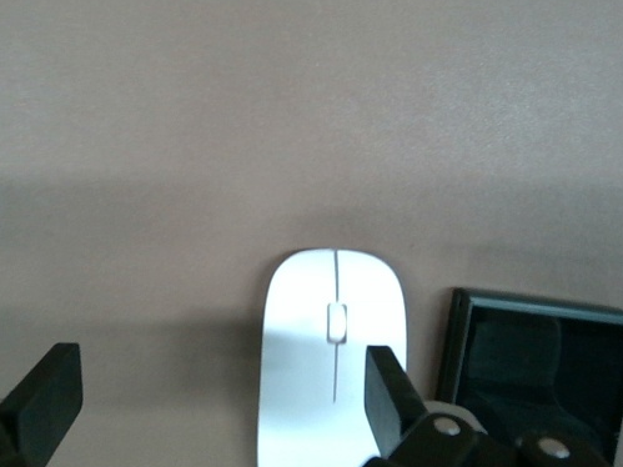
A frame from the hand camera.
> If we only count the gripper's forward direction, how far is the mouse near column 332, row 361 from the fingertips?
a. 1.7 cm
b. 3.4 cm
a
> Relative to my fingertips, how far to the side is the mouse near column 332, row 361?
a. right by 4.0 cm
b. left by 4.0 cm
a
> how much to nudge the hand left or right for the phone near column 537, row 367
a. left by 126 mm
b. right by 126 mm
b
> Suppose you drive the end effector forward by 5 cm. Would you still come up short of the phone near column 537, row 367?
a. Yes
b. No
b
